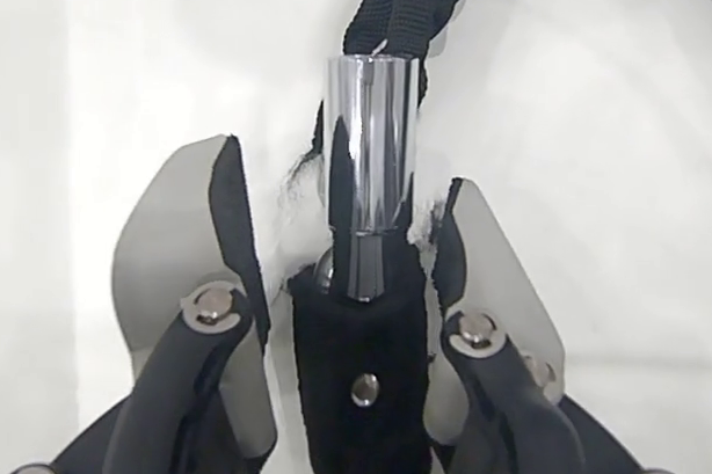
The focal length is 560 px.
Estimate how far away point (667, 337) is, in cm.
13.1
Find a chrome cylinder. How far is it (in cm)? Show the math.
Pixel: (368, 90)
Edges: (359, 299), (373, 56)
Span in pixels = sqrt((373 - 359)^2 + (299 - 56)^2) = 243 px
Actual span ≈ 4.8 cm
Distance = focal length * actual span / span in pixels = 560 * 4.8 / 243 = 11.1 cm
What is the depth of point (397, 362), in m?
0.111
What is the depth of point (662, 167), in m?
0.140
